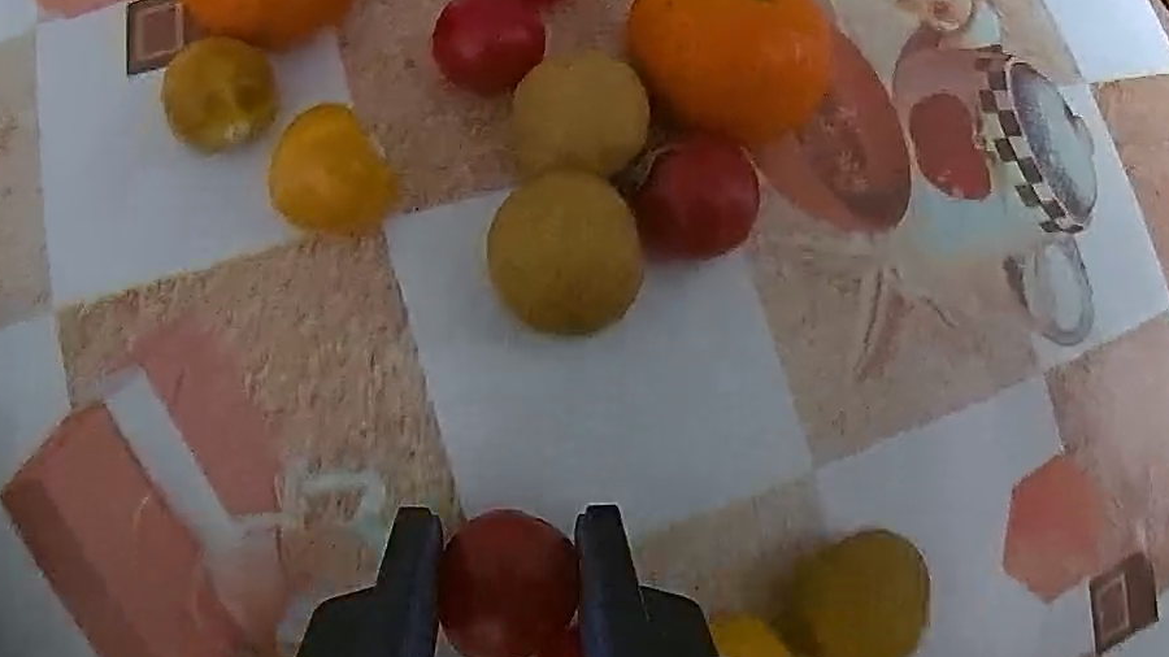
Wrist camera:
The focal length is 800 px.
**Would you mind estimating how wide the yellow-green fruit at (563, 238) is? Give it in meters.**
Best guess: 0.024 m.

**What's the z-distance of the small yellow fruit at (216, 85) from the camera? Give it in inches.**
Looks like 5.0 in.

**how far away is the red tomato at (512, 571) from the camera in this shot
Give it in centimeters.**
I'd say 11.2 cm.

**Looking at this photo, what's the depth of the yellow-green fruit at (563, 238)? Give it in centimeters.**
12.1 cm from the camera.

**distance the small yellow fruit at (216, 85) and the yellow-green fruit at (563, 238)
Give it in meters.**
About 0.065 m.

